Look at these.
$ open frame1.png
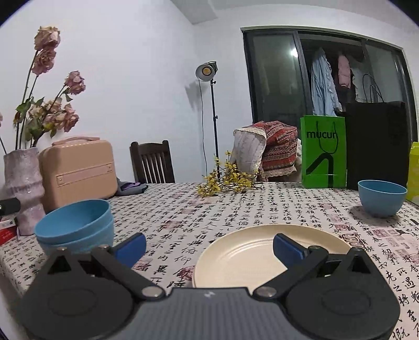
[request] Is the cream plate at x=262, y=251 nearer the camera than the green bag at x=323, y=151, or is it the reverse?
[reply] the cream plate
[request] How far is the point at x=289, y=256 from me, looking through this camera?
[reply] 4.1 inches
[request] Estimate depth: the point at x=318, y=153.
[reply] 25.5 inches
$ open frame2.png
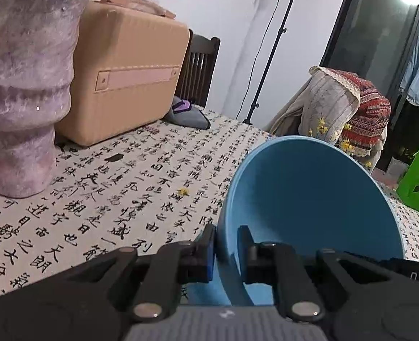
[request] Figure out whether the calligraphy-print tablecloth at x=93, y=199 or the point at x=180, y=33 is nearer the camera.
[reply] the calligraphy-print tablecloth at x=93, y=199
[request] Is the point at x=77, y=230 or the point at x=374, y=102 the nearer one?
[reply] the point at x=77, y=230
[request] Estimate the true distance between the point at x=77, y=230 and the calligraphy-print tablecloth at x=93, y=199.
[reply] 2.5 inches
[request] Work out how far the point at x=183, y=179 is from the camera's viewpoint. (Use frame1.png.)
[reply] 72.4 inches
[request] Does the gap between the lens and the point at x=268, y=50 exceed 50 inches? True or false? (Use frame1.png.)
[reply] true
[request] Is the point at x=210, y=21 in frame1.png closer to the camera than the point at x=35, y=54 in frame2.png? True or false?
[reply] false
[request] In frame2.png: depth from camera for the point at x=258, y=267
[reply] 3.8 inches
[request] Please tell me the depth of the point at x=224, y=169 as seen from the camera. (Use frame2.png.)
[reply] 21.5 inches
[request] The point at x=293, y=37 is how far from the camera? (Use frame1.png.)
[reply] 67.5 inches
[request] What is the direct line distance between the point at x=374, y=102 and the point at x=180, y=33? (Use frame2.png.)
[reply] 42.5 inches
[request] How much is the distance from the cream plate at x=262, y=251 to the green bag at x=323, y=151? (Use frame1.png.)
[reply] 21.9 inches
